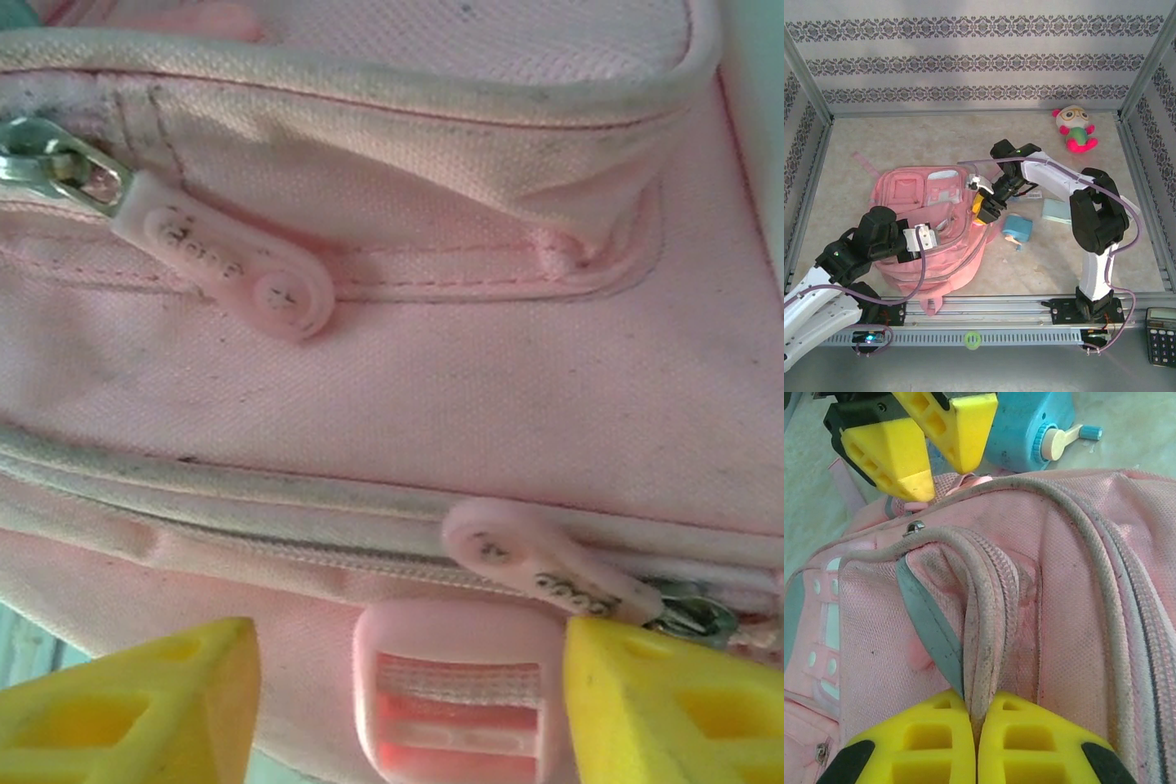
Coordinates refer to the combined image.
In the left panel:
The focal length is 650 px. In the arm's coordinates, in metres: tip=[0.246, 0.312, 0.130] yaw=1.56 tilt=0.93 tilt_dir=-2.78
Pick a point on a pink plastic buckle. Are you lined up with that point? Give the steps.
Pink plastic buckle: pixel (452, 717)
Where the gripper would land if lowered straight down: (426, 652)
Gap right in the picture ≈ 0.000 m
Gap up in the picture ≈ -0.009 m
Picture right, in the arm's axes = (cos(yaw), sin(yaw)) = (cos(1.56), sin(1.56)) = (0.011, 1.000)
Picture up, in the arm's axes = (-sin(yaw), cos(yaw)) = (-1.000, 0.011)
Move = gap right × picture right + gap up × picture up = 0.000 × (0.011, 1.000) + (-0.009) × (-1.000, 0.011) = (0.009, 0.000) m
New position = tip + move = (0.246, 0.312) + (0.009, 0.000) = (0.255, 0.312) m
Distance to move = √(0.009² + 0.000²) = 0.009 m
Lined up (within 0.02 m)? 0.009 < 0.02, so yes
